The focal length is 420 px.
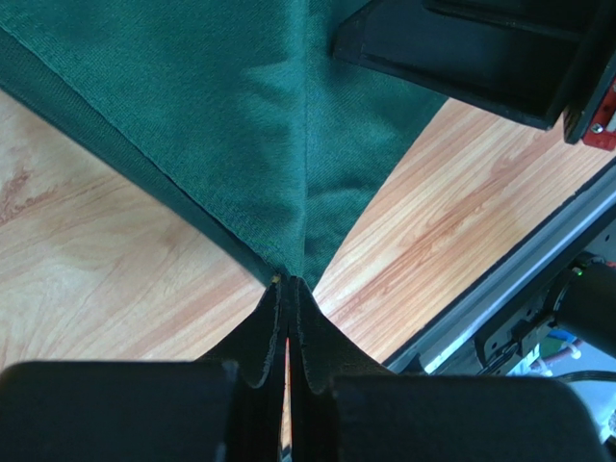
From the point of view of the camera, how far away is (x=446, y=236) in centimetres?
25.3

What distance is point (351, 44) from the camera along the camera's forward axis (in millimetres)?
150

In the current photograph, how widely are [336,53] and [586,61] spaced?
0.080 meters

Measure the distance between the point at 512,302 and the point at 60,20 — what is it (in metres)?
0.330

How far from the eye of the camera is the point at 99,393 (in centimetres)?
3.1

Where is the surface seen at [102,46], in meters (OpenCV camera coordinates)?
(-0.061, -0.055, 0.120)

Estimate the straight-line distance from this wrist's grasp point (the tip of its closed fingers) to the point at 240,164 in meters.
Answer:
0.049

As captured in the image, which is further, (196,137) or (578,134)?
(196,137)

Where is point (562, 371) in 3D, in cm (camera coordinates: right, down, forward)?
(26.0, 14.3, 43.0)

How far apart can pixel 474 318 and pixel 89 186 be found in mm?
273

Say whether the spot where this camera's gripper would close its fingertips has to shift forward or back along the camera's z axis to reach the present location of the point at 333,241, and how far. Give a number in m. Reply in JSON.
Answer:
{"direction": "forward", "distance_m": 0.050}

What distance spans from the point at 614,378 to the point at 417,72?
280 millimetres

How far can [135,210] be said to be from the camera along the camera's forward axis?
0.479ft

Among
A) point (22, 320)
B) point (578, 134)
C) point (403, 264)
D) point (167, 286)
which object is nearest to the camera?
point (578, 134)

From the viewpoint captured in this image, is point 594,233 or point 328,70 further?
point 594,233

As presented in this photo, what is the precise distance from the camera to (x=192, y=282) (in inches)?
6.70

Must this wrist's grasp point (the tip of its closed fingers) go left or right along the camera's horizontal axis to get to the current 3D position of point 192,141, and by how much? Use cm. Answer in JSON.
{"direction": "left", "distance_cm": 3.4}

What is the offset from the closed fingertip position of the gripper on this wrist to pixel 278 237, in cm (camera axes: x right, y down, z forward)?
(-0.5, -1.7, 2.3)

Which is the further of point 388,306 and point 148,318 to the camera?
point 388,306

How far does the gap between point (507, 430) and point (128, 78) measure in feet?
0.443

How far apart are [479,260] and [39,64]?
265mm

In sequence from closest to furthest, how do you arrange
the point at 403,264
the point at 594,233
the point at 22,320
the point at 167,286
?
the point at 22,320, the point at 167,286, the point at 403,264, the point at 594,233

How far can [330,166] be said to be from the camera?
0.605ft

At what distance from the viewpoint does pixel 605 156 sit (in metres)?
0.323

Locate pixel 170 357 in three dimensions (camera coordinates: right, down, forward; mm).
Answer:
(-60, 56, 179)

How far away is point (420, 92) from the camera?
0.194 m

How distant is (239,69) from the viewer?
5.53 inches
